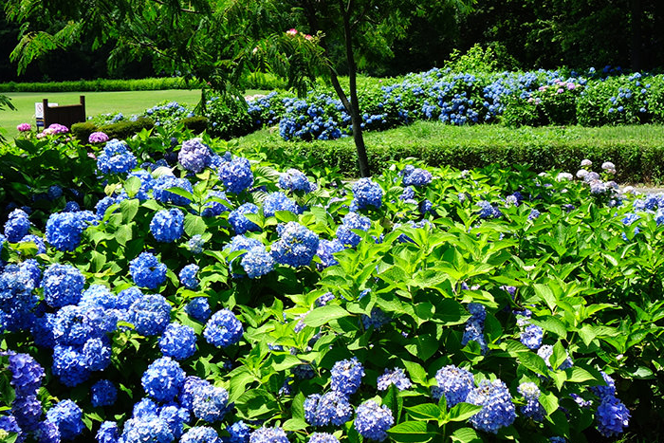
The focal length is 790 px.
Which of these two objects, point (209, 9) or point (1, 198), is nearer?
point (1, 198)

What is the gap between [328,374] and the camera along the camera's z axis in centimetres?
273

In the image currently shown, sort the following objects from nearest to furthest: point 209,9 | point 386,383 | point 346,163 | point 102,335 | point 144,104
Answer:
point 386,383
point 102,335
point 209,9
point 346,163
point 144,104

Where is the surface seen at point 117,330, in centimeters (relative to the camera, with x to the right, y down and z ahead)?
(-82, 42, 315)

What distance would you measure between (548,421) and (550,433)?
0.08 m

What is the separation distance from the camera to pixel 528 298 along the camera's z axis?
303 centimetres

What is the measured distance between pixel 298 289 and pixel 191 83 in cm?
315

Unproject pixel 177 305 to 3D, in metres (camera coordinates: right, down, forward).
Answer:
(-0.62, 0.34, 3.29)

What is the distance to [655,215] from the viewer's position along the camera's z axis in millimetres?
4044

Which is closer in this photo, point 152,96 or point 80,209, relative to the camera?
point 80,209

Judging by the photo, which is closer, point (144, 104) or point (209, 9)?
point (209, 9)

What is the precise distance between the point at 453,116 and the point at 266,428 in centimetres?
1527

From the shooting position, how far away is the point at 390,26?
9.07 meters

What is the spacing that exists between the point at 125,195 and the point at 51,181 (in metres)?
0.76

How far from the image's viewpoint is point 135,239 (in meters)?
3.49

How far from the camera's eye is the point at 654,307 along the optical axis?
11.0 feet

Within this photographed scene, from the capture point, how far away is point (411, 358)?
2.62m

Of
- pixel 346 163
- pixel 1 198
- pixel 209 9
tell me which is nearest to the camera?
pixel 1 198

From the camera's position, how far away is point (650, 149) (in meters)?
10.6

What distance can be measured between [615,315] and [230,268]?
174 centimetres

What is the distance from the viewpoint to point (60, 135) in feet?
17.9

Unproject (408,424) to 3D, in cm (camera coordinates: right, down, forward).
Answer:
(23, 60, 241)

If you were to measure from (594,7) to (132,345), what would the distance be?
2338 centimetres
